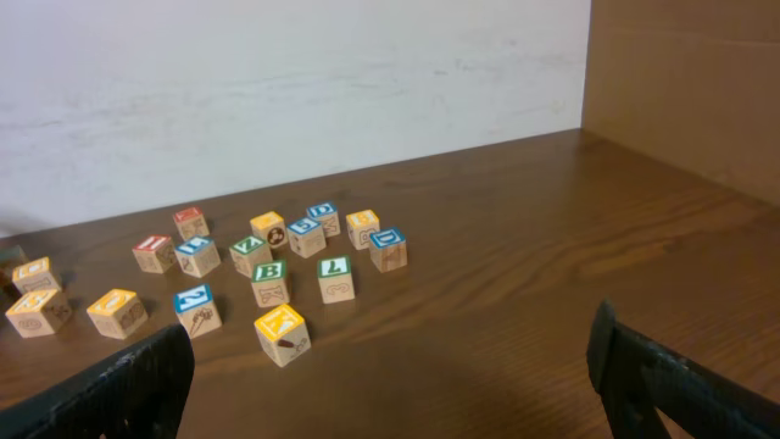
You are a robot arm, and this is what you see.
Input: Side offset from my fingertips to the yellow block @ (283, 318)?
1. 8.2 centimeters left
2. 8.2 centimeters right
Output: 1
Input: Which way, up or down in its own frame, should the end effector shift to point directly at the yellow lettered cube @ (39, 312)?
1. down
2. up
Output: 1
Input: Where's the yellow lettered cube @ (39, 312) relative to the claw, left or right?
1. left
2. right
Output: 1
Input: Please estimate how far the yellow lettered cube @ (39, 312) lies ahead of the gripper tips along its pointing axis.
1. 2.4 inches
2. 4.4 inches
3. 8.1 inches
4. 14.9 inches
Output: 3
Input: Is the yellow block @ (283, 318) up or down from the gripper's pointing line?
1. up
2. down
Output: 2
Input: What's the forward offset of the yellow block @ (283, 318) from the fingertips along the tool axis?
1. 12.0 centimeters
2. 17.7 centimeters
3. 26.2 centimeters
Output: 2
